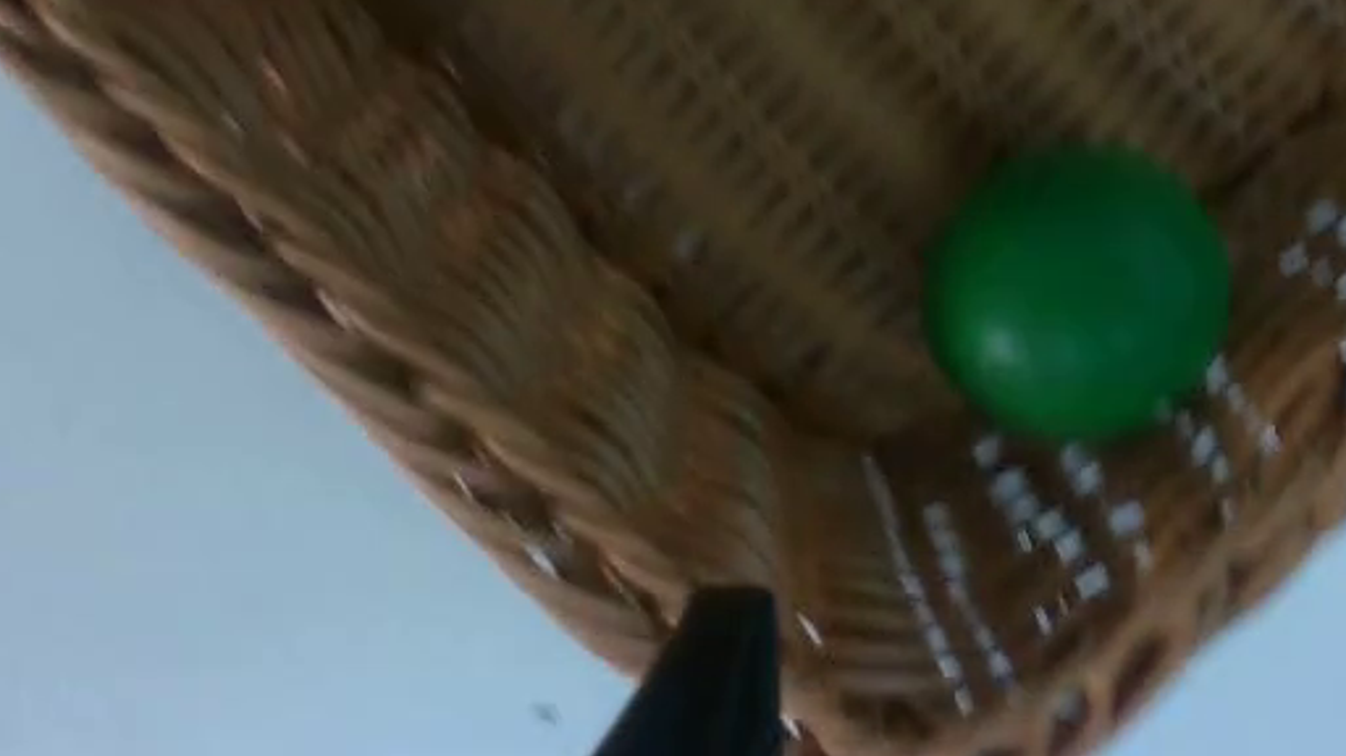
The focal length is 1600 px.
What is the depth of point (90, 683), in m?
0.27
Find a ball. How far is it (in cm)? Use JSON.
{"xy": [1077, 292], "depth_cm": 21.7}
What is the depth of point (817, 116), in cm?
24.9
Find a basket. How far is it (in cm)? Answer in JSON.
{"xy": [444, 242], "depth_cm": 22.9}
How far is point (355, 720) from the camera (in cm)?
27.2
